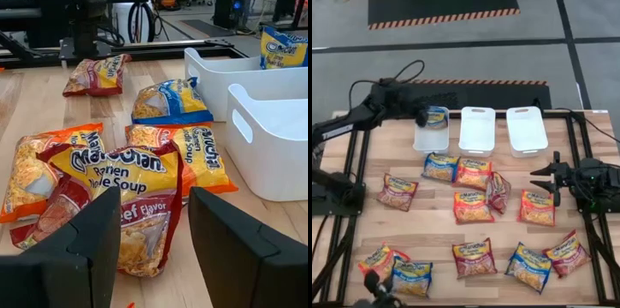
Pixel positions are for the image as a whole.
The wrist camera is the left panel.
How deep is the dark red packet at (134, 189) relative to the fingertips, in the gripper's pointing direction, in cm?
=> 10.2 cm
